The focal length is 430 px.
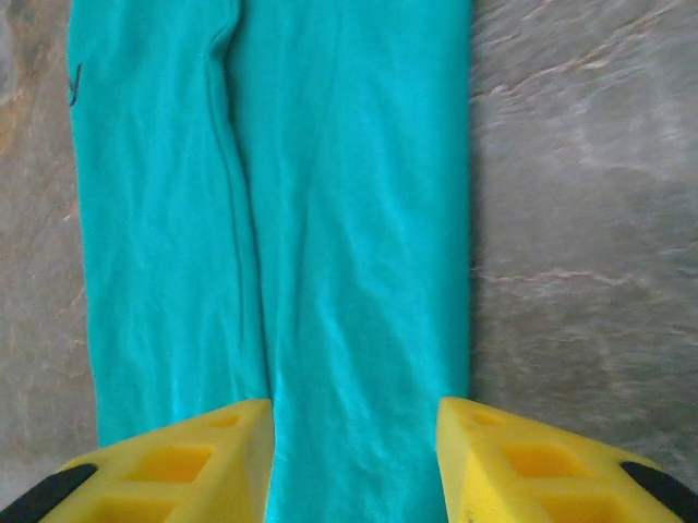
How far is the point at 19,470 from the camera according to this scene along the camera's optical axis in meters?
0.34

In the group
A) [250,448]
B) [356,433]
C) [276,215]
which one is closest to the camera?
[250,448]

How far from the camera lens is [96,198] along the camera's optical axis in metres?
0.22

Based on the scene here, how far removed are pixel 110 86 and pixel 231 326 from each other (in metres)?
0.14

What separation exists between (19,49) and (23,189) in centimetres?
10.0

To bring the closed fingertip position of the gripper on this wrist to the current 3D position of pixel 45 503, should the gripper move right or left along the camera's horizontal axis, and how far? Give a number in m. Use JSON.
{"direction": "left", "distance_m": 0.040}

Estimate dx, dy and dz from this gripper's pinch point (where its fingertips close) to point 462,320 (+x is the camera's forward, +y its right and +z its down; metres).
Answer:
(0.023, 0.030, -0.018)

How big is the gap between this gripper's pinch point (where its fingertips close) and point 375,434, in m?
0.04

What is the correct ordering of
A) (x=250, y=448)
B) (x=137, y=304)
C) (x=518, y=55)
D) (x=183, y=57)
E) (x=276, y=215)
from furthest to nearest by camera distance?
1. (x=137, y=304)
2. (x=183, y=57)
3. (x=276, y=215)
4. (x=518, y=55)
5. (x=250, y=448)

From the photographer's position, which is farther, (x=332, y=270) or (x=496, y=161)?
(x=332, y=270)

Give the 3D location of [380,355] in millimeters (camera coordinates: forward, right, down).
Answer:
(131, 8, 30)

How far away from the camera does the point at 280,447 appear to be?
0.15 m

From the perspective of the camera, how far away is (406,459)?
12.6 cm

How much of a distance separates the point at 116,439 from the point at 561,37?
10.38 inches

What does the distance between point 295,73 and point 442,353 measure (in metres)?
0.11

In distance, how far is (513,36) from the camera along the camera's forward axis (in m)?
0.11

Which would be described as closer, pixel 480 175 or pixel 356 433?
pixel 480 175

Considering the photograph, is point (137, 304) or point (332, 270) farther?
point (137, 304)

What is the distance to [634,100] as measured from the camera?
94 mm

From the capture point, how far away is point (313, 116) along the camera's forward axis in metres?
0.14

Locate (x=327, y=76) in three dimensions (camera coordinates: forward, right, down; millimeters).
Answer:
(141, -9, -60)

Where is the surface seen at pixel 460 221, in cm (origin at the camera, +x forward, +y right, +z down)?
(11.6, 2.9, -1.0)

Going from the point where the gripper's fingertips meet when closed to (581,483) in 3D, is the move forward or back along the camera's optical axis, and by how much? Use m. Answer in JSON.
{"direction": "back", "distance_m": 0.035}

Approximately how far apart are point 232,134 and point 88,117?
0.352 ft

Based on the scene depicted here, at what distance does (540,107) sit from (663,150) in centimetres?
2.9

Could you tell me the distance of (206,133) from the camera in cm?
17.9

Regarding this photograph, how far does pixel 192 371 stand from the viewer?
18.6 cm
